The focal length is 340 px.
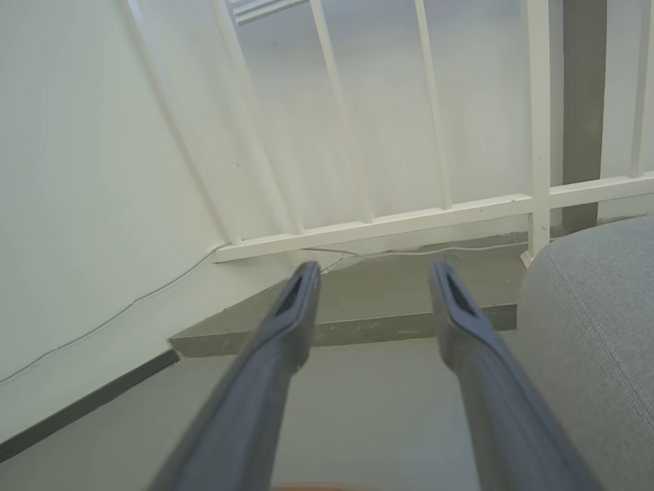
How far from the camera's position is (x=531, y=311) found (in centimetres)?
40.1

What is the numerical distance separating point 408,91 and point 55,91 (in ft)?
2.57

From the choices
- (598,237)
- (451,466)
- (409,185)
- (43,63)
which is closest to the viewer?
(598,237)

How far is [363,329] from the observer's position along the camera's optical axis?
30.52 inches

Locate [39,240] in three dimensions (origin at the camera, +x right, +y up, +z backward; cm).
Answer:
(-61.2, 1.1, -75.6)

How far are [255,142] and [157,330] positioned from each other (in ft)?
1.85

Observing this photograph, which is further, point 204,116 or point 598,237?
point 204,116

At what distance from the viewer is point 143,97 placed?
0.79 m

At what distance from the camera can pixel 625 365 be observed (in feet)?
0.77

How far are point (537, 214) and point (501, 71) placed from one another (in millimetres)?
373

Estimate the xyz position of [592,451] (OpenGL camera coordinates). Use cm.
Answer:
(21.1, -16.5, -23.9)

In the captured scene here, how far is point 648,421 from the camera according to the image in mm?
199

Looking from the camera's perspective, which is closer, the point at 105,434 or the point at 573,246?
the point at 573,246

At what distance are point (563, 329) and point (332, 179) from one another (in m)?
0.79

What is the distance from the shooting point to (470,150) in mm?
871

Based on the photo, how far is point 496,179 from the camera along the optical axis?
2.914 ft

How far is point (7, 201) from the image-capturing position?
0.71m

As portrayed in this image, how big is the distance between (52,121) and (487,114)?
986 mm

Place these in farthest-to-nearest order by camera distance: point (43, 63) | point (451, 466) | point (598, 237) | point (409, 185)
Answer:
point (409, 185) → point (43, 63) → point (451, 466) → point (598, 237)

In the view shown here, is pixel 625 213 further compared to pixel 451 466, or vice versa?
pixel 625 213

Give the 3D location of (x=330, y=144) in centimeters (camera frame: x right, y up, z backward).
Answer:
(1.1, 28.9, -96.7)

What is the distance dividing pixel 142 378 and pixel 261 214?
54.1 cm

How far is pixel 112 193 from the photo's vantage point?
31.62 inches
